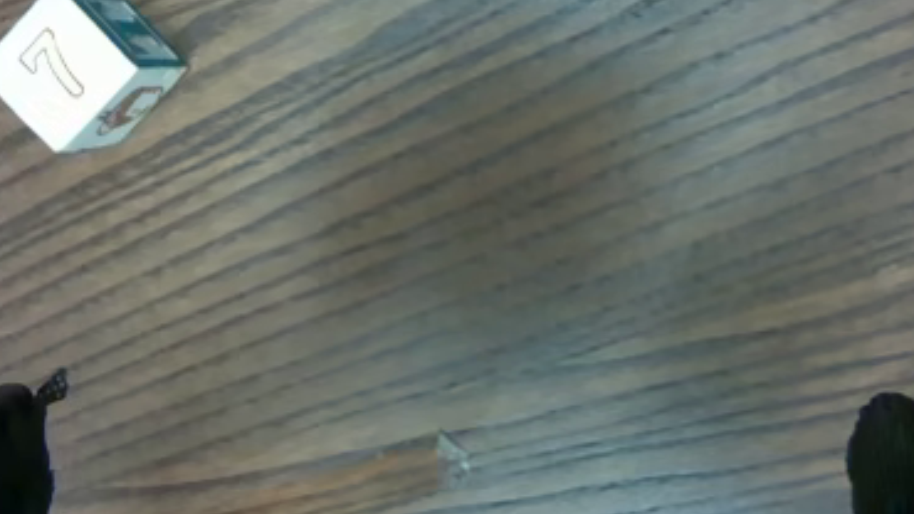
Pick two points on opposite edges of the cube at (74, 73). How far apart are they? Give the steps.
True size ≈ 3.9 cm
Edges: (26, 122), (136, 12)
Size in the image = √((136 - 26)² + (122 - 12)²) = 156 px
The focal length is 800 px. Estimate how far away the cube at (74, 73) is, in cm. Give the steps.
Distance = focal length × true size / size in the image = 800 × 3.9 / 156 = 20.0 cm
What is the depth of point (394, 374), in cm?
22.1
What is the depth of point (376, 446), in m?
0.223
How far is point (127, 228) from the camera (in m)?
0.224
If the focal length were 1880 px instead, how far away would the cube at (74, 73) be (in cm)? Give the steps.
Distance = focal length × true size / size in the image = 1880 × 3.9 / 156 = 47.0 cm
